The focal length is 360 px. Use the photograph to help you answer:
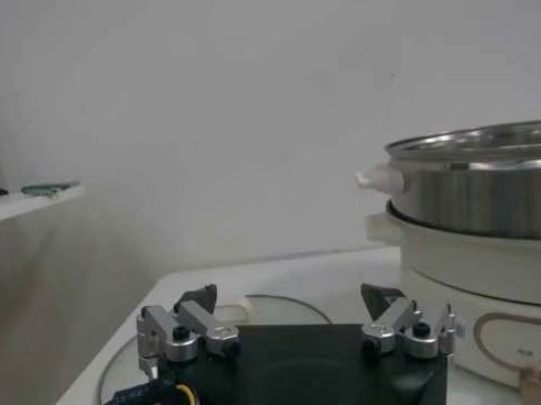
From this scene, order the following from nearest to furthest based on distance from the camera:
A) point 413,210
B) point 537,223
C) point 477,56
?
1. point 537,223
2. point 413,210
3. point 477,56

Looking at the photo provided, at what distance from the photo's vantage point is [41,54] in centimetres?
68.3

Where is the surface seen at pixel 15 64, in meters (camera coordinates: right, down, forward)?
(-0.488, -0.265, 0.690)

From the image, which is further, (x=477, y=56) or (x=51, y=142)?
(x=51, y=142)

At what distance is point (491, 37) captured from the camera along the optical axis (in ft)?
2.07

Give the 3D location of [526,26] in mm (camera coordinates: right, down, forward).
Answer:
(444, -305, 624)

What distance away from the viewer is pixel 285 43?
0.65 m

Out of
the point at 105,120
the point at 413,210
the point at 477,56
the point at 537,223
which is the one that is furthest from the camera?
the point at 105,120

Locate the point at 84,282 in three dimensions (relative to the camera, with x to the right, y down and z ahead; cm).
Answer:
(-40.6, 17.4, 78.3)

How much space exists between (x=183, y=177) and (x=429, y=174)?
1.654 ft

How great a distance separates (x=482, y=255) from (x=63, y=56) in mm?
757

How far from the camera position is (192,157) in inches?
27.97

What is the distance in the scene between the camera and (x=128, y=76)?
683 mm

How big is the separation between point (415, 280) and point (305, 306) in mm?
194

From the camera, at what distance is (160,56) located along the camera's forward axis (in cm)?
67.2

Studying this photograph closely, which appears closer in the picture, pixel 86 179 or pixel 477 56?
pixel 477 56

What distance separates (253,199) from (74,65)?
426 millimetres

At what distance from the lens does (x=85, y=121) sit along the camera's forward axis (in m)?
0.71

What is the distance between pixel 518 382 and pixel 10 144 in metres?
0.89

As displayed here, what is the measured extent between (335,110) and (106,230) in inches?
20.64

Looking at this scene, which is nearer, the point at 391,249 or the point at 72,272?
the point at 391,249

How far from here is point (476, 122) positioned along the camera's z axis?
664 millimetres

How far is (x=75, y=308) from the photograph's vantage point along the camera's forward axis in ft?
2.62
